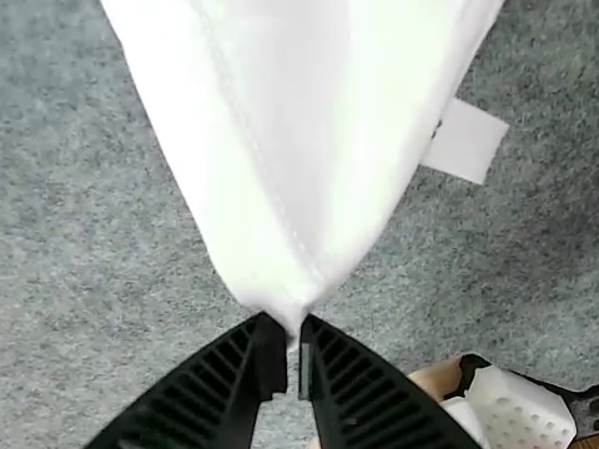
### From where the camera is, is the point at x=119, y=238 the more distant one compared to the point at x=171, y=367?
no

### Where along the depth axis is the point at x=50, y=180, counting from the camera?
roughly 17.4 cm

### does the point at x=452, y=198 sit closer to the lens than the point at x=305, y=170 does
no

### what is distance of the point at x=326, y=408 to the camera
roughly 10.0 cm

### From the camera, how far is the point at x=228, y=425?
roughly 9.5 cm

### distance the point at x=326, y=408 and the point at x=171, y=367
roughly 14.0 cm

